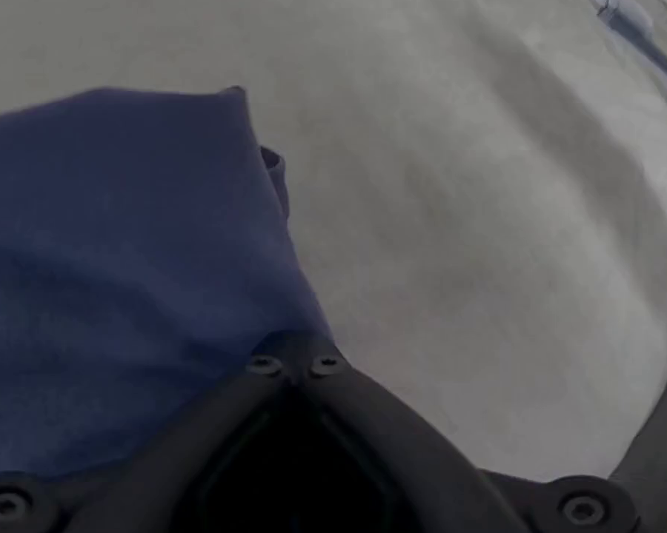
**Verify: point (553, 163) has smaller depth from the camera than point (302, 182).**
no

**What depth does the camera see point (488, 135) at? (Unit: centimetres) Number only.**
23.5

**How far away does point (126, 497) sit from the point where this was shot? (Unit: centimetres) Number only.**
5.6

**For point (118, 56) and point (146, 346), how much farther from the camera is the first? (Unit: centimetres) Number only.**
6.0

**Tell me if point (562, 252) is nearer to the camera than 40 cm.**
yes

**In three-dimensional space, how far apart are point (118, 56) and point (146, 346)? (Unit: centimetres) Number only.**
15.9

